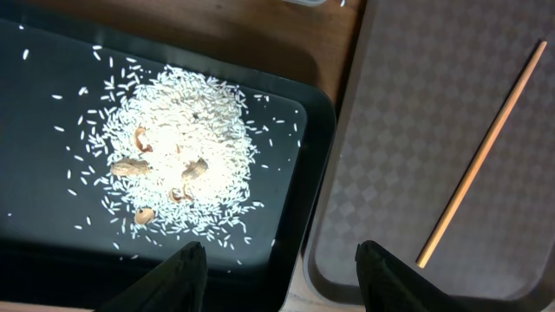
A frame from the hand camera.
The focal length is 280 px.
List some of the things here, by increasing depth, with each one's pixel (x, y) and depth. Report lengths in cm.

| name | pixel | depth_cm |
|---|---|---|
| black baking tray | [47, 81] | 19.7 |
| white rice pile | [183, 117] | 21.1 |
| gray baking pan | [429, 79] | 24.7 |

